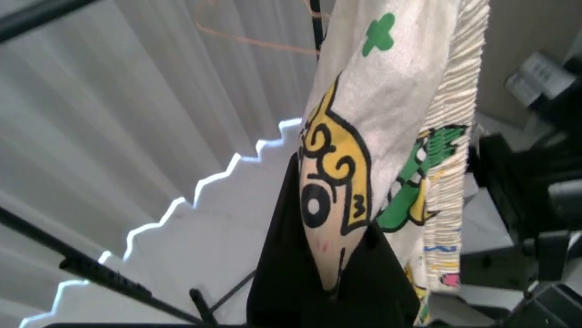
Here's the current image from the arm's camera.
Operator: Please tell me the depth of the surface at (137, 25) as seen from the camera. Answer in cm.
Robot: 93.0
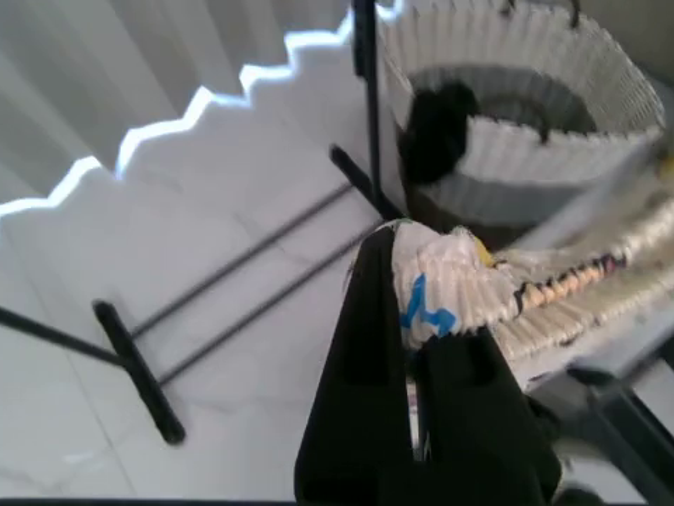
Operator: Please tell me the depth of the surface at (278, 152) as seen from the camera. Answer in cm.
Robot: 131.0
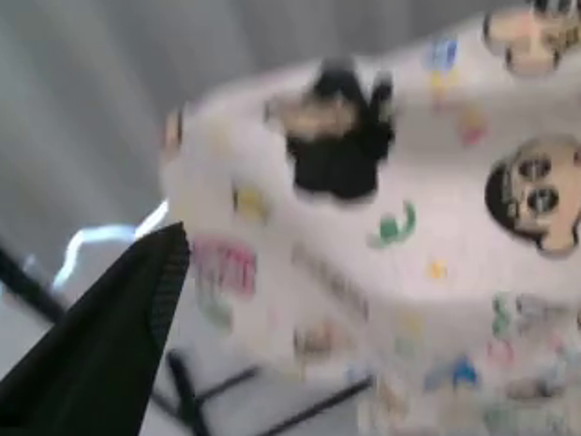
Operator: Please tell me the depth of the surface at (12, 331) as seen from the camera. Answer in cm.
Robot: 146.1
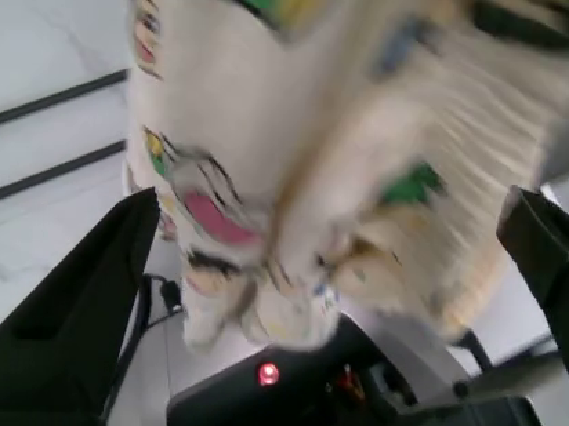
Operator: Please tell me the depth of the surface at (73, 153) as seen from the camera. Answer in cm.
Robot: 86.3
